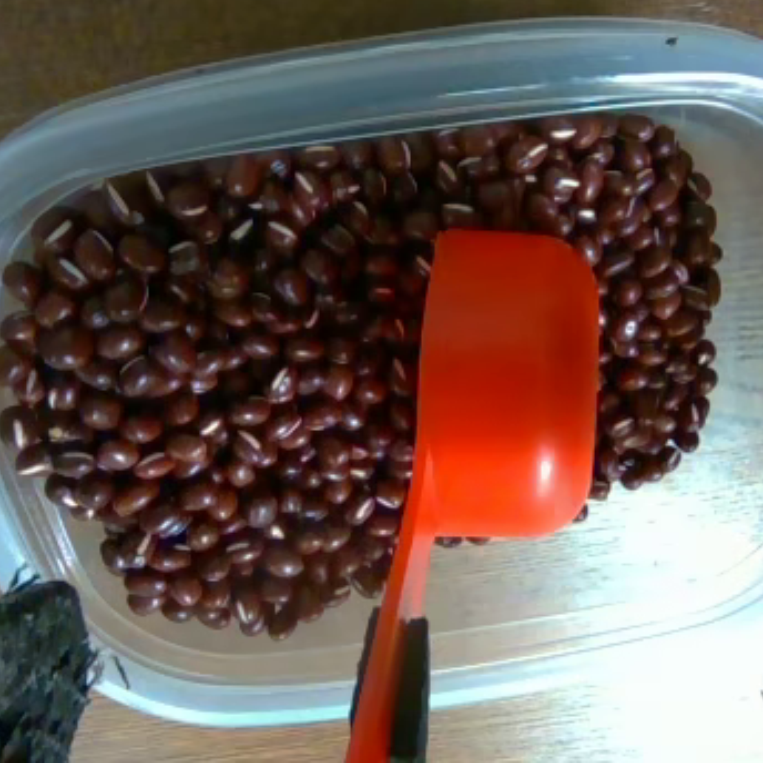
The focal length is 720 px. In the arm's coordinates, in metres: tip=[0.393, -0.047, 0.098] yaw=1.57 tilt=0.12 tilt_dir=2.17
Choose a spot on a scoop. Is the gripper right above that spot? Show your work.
Scoop: pixel (504, 442)
Where the gripper would land: (424, 500)
Error right in the image ~ 0.013 m
Error up in the image ~ 0.011 m
Image right, in the arm's axes = (cos(yaw), sin(yaw)) = (cos(1.57), sin(1.57)) = (0.001, 1.000)
Image up, in the arm's axes = (-sin(yaw), cos(yaw)) = (-1.000, 0.001)
Move = error right * image right + error up * image up = 0.013 * (0.001, 1.000) + 0.011 * (-1.000, 0.001) = (-0.011, 0.013) m
Goal = tip + move = (0.393, -0.047) + (-0.011, 0.013) = (0.382, -0.034) m
Length of the move = sqrt((-0.011)**2 + 0.013**2) = 0.017 m
Lined up (within 0.02 m)? 0.017 < 0.02, so yes
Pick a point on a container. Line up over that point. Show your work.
Container: pixel (673, 577)
Where the gripper would land: (424, 500)
Error right in the image ~ 0.085 m
Error up in the image ~ -0.080 m
Image right, in the arm's axes = (cos(yaw), sin(yaw)) = (cos(1.57), sin(1.57)) = (0.001, 1.000)
Image up, in the arm's axes = (-sin(yaw), cos(yaw)) = (-1.000, 0.001)
Move = error right * image right + error up * image up = 0.085 * (0.001, 1.000) + (-0.080) * (-1.000, 0.001) = (0.080, 0.085) m
Goal = tip + move = (0.393, -0.047) + (0.080, 0.085) = (0.473, 0.038) m
Length of the move = sqrt(0.080**2 + 0.085**2) = 0.117 m
Lined up to begin with (within 0.02 m)? 0.117 >= 0.02, so no
